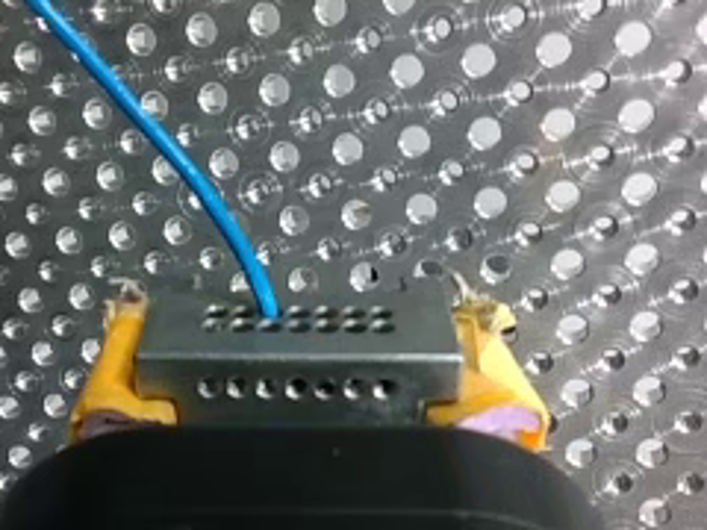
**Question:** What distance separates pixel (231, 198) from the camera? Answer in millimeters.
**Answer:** 275 mm.

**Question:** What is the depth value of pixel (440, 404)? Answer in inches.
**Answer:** 4.6 in.

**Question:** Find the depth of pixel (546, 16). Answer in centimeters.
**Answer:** 24.1 cm.

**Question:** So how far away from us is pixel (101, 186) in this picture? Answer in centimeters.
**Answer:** 28.4 cm.

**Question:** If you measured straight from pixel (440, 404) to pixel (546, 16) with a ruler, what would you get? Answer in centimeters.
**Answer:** 15.5 cm.

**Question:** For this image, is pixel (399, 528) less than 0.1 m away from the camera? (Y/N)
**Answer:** Y.

